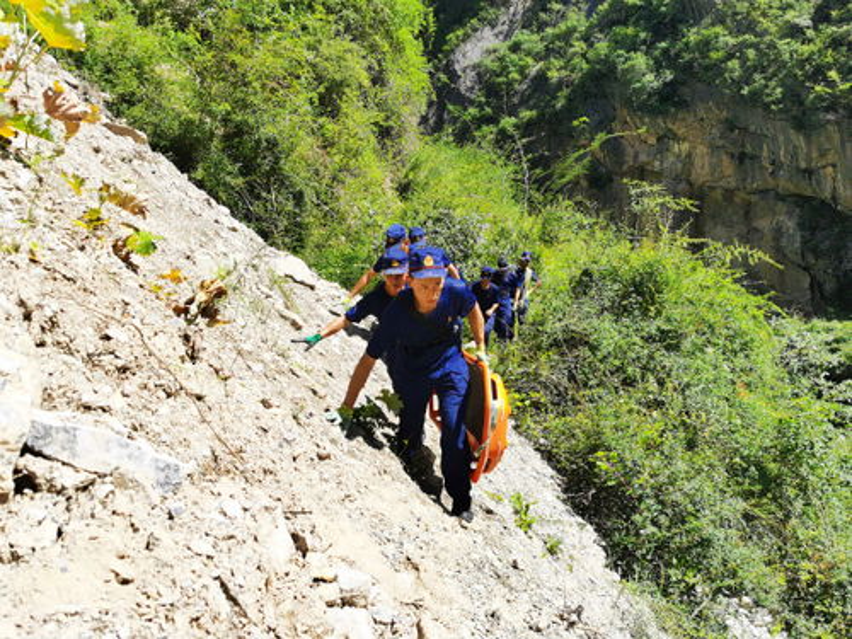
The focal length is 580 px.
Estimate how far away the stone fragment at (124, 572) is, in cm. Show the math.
Opposite edges: (116, 560), (130, 585)
True size ≈ 7.7 cm
Size in pixels = sqrt((130 - 116)^2 + (585 - 560)^2) = 29 px
Distance from the camera = focal length * true size / size in pixels = 580 * 7.7 / 29 = 154.0 cm
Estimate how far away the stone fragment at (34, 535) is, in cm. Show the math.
Opposite edges: (2, 537), (58, 533)
True size ≈ 14.8 cm
Size in pixels = sqrt((58 - 2)^2 + (537 - 533)^2) = 56 px
Distance from the camera = focal length * true size / size in pixels = 580 * 14.8 / 56 = 153.3 cm
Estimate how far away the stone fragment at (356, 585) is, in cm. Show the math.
Opposite edges: (353, 569), (353, 607)
True size ≈ 13.8 cm
Size in pixels = 607 - 569 = 38 px
Distance from the camera = focal length * true size / size in pixels = 580 * 13.8 / 38 = 210.6 cm
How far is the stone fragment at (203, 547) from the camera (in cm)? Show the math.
Opposite edges: (188, 547), (214, 547)
True size ≈ 8.0 cm
Size in pixels = 214 - 188 = 26 px
Distance from the camera = focal length * true size / size in pixels = 580 * 8.0 / 26 = 178.5 cm
